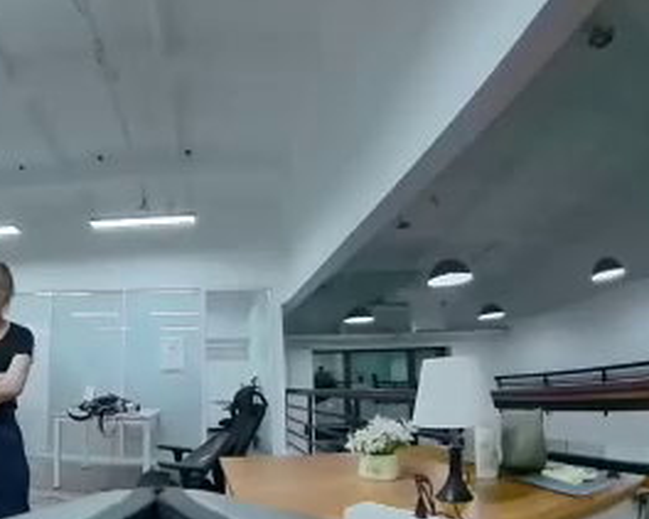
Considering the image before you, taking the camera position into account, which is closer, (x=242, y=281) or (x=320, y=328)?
(x=242, y=281)

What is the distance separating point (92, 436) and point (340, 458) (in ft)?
9.56

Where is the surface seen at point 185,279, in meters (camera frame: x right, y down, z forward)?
(-1.765, 0.237, 4.609)

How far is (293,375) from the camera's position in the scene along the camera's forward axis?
604.9 centimetres

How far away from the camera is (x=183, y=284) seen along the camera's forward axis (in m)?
4.58

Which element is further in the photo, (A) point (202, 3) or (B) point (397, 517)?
(A) point (202, 3)

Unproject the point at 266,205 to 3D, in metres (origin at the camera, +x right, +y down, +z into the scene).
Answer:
(-0.764, -0.753, 5.188)

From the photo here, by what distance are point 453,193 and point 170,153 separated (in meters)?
3.31

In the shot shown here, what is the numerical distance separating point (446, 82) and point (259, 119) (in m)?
2.42

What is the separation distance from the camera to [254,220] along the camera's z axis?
5.08 m

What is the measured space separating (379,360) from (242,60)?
16.326 feet

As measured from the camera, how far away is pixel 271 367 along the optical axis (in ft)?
15.34

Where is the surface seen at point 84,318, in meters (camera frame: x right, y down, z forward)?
(-2.992, 0.726, 3.999)

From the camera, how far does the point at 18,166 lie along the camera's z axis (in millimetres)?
3378

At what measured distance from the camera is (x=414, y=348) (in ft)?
21.36

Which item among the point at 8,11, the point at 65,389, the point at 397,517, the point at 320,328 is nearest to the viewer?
the point at 397,517

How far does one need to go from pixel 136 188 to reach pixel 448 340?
5.60 metres

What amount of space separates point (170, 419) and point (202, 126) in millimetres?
3411

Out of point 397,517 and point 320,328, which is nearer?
point 397,517

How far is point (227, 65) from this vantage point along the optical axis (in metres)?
3.06

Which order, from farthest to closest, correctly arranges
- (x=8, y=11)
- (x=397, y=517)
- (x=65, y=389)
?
(x=65, y=389) → (x=8, y=11) → (x=397, y=517)

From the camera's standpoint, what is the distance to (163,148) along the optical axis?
385.7cm

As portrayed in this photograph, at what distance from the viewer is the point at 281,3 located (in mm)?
2627
